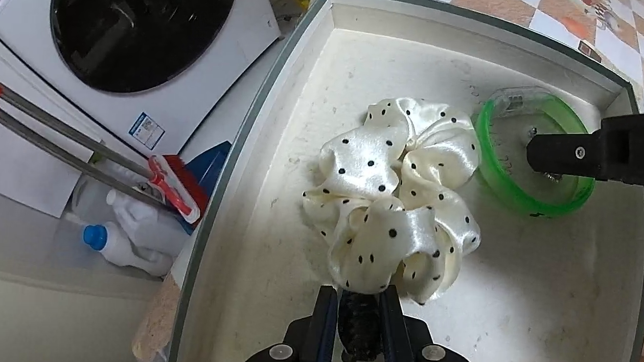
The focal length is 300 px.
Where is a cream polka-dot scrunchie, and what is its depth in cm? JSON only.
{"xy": [386, 206], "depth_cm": 10.2}
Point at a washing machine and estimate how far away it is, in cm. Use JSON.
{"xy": [134, 38], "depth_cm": 43.3}
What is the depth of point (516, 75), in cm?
16.2
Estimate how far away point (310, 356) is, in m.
0.076
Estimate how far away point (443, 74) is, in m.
0.162
